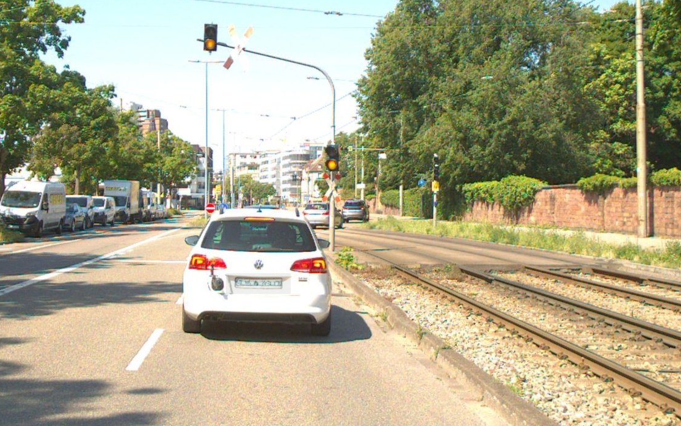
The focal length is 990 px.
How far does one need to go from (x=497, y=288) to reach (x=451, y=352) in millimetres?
9076

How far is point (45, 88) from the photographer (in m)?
46.2

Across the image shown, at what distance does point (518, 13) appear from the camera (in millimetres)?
68751

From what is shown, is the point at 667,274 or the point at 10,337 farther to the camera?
the point at 667,274

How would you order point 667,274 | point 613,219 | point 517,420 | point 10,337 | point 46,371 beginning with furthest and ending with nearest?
point 613,219 > point 667,274 > point 10,337 > point 46,371 > point 517,420

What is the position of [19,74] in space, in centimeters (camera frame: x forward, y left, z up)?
(4730, 1570, 645)

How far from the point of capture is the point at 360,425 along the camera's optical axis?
273 inches

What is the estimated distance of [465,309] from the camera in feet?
47.7

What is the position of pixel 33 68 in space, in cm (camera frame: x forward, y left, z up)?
(4742, 1503, 674)

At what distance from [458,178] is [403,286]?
50039mm

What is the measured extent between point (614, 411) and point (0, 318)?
7952 mm

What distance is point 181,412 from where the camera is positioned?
7.14 meters

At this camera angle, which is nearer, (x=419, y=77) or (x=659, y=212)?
(x=659, y=212)

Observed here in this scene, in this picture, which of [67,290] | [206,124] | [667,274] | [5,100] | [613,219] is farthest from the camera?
[206,124]

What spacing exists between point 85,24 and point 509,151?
30.5 m

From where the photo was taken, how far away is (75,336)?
36.4ft

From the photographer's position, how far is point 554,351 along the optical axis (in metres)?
10.8

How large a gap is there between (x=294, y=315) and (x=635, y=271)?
1377 centimetres

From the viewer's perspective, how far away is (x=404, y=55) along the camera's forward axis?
7021cm

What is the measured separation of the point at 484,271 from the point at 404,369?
1362 centimetres

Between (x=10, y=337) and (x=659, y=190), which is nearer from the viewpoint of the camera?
(x=10, y=337)

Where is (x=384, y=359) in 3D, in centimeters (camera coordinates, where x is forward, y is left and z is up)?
(1009, -44, -142)

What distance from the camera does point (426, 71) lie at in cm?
7429
